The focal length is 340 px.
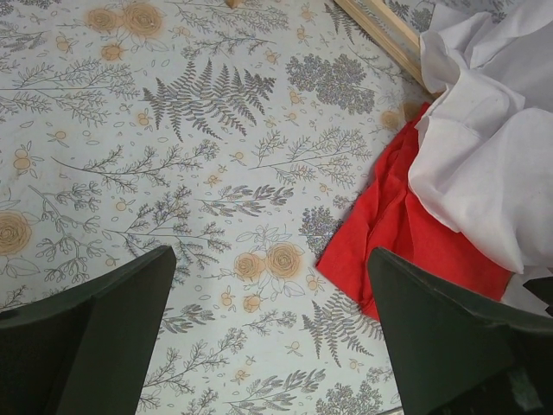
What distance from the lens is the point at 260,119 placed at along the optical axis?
39.8 cm

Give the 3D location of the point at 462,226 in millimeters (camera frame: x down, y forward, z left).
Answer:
(18, 399, -220)

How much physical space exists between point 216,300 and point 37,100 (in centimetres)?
26.2

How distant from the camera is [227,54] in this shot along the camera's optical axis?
402 millimetres

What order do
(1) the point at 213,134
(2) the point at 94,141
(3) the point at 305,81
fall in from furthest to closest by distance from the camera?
(3) the point at 305,81 → (1) the point at 213,134 → (2) the point at 94,141

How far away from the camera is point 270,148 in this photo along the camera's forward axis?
0.40 meters

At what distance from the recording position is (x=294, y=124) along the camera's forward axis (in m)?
0.41

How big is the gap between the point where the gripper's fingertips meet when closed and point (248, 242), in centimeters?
21.6

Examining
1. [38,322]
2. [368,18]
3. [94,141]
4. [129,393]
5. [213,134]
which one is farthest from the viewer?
[368,18]

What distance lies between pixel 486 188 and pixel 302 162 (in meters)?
0.23

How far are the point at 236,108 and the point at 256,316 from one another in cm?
23.5

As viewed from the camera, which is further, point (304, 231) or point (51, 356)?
point (304, 231)

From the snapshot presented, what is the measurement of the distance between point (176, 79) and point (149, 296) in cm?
31.6

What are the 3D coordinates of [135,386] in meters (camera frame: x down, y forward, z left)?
(0.058, 0.109, 0.047)

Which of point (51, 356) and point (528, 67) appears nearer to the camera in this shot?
point (51, 356)

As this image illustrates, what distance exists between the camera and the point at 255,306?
35.1cm

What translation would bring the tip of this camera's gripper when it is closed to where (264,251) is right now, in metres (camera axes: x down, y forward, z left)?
(0.024, 0.217, 0.011)

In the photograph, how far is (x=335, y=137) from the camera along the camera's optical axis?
429 millimetres

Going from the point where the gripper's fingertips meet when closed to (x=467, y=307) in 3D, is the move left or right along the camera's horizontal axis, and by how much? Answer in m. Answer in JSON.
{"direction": "right", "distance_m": 0.051}

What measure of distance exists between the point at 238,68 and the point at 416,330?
37.8 cm

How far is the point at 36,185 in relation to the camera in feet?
1.01

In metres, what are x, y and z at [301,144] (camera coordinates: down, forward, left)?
(-0.082, 0.410, -0.027)

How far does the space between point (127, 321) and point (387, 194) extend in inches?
14.45

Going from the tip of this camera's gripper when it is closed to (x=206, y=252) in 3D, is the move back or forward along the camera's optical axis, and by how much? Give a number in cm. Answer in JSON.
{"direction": "forward", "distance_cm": 19.6}

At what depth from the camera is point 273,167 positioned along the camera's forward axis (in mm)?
391

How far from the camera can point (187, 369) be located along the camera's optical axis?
317mm
